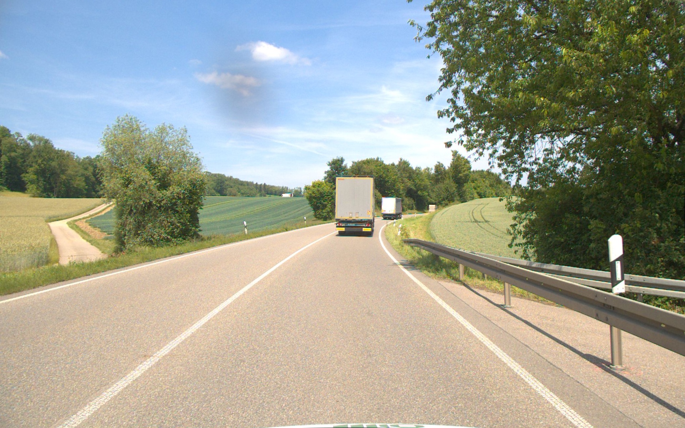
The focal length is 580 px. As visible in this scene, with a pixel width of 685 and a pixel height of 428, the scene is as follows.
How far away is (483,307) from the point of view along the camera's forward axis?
9527 millimetres

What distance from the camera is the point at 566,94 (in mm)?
11000

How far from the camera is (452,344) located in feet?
22.3

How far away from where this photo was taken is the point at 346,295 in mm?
10868

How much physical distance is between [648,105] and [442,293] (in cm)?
530

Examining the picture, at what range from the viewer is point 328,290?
37.7 feet

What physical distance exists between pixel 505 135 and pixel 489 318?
10.6 m

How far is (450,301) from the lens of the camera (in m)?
10.3

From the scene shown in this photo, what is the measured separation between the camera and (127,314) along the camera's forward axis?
8.67 metres

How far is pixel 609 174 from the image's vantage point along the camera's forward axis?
12386 mm

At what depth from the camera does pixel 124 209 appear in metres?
37.5

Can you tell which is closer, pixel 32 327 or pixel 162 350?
pixel 162 350

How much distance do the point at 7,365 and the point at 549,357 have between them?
5.61 metres

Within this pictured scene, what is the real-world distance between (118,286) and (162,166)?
92.4ft

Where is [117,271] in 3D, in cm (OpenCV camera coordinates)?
(-603, 151, 1503)

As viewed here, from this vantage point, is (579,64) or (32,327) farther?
(579,64)

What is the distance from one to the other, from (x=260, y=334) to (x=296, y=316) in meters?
1.30

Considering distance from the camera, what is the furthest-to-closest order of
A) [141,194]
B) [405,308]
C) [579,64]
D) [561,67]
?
[141,194]
[561,67]
[579,64]
[405,308]

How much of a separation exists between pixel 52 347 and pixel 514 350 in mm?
5265

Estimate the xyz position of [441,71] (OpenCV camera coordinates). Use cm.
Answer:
(228, -325, 1409)

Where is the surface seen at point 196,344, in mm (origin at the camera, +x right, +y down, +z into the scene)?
(-1764, 1478, 6690)

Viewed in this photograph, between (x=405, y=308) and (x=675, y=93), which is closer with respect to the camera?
(x=405, y=308)

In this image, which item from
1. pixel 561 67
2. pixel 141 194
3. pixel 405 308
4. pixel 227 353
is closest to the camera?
pixel 227 353
